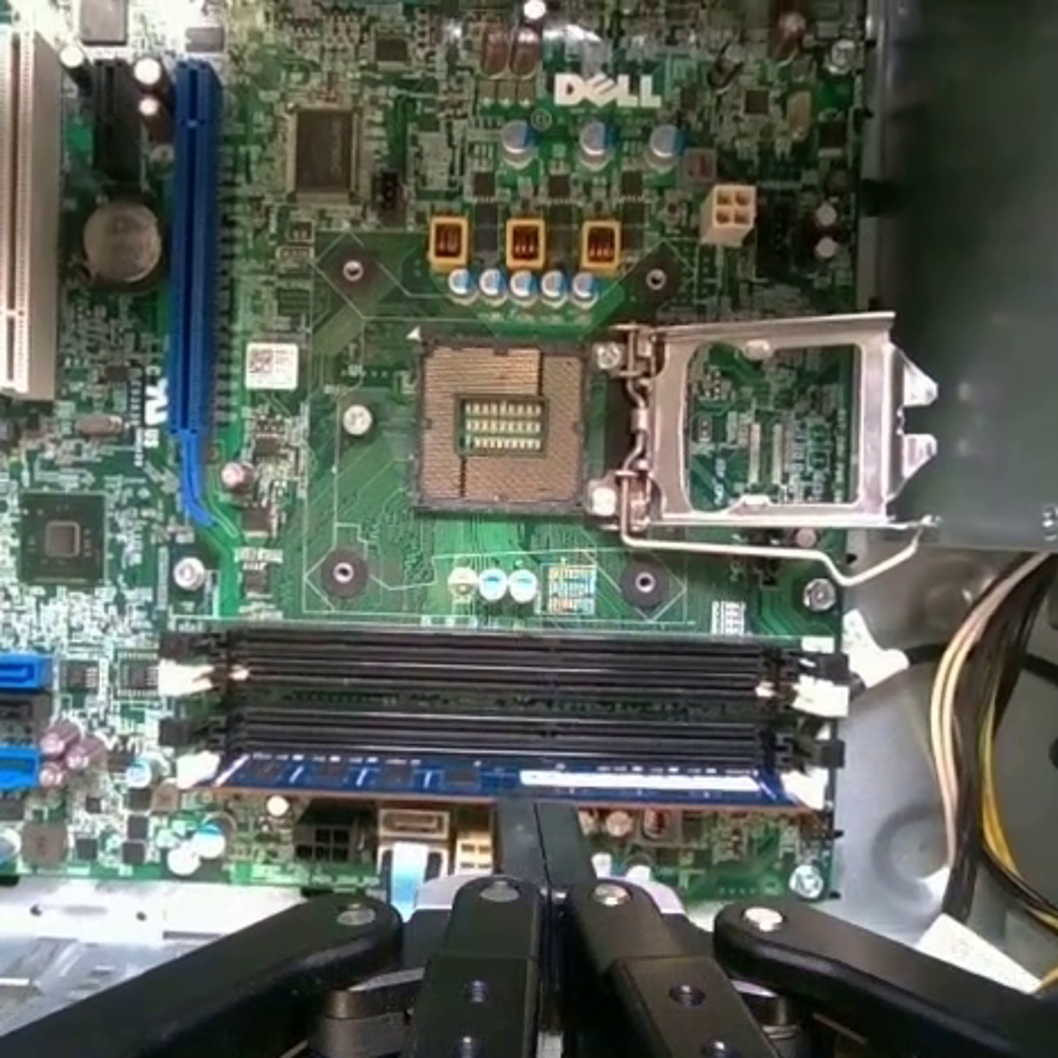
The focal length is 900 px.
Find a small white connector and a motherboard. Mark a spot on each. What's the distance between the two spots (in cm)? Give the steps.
Small white connector: at (729, 209), depth ≈ 20.7 cm
Motherboard: at (261, 586), depth ≈ 22.4 cm
Gap across the image ≈ 14.3 cm
Depth gap = 22.4 - 20.7 = 1.7 cm
Distance = √(gap across the image² + depth gap²) = √(14.3² + 1.7²) = 14.4 cm
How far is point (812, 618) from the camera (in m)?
0.221
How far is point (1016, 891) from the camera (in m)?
0.214
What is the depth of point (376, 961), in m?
0.103
